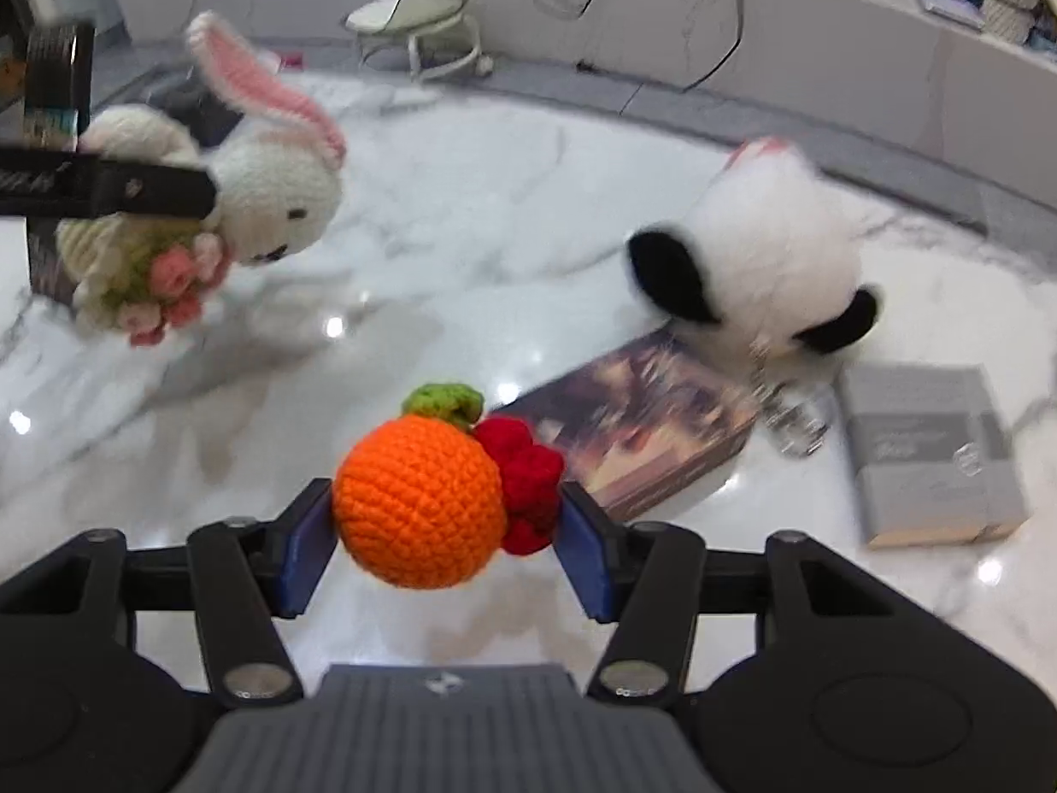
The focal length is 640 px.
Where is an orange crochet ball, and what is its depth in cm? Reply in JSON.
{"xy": [418, 510], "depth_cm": 11.7}
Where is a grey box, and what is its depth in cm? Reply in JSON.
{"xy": [926, 433], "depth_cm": 20.3}
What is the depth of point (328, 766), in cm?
4.4
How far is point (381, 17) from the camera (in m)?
1.248
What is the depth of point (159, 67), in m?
1.884
